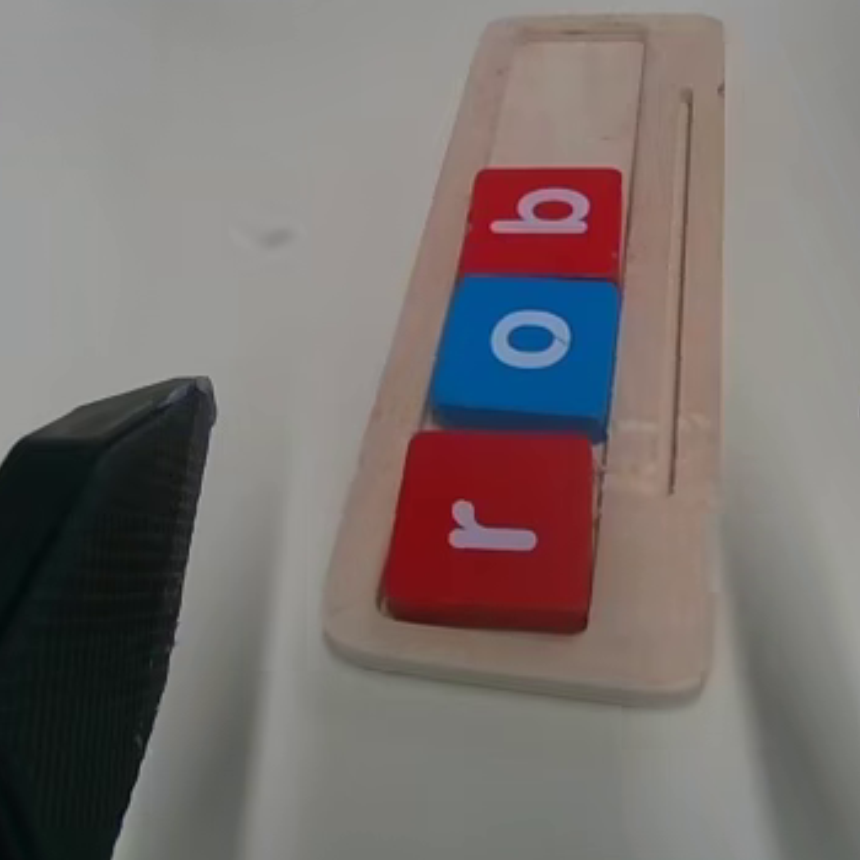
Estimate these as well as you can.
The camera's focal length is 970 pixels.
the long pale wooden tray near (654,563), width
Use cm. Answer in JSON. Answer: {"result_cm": 5.7}
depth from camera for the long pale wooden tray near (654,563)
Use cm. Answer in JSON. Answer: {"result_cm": 13.9}
